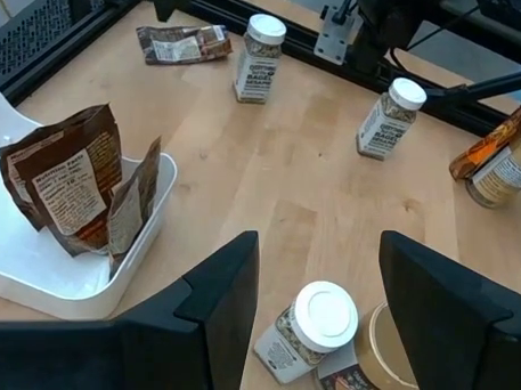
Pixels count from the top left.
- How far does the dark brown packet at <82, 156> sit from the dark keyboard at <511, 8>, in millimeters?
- 909 millimeters
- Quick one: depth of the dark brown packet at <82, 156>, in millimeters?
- 257 millimeters
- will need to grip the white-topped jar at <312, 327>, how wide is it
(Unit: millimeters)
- 37 millimeters
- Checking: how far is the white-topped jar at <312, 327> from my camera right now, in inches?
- 9.2 inches
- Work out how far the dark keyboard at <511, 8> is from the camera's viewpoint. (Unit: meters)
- 0.794 meters
